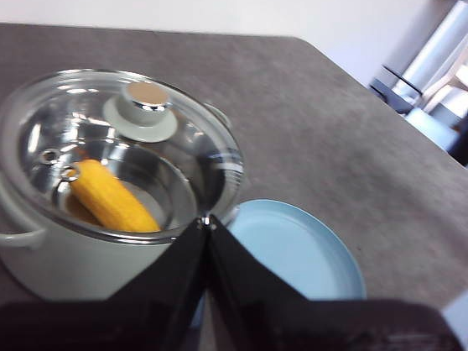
- Moving sideways, through which edge could the steamer leave the frame only after the longer trip: left or right?
(a) left
(b) right
- (b) right
- If the gripper's shell got scuffed by the yellow corn, which side, right or left in the camera's view, would the scuff least likely be on?
(a) right
(b) left
- (a) right
- Suppose you trimmed away the left half of the picture. Would most of the steamer remain?
(a) yes
(b) no
- (b) no
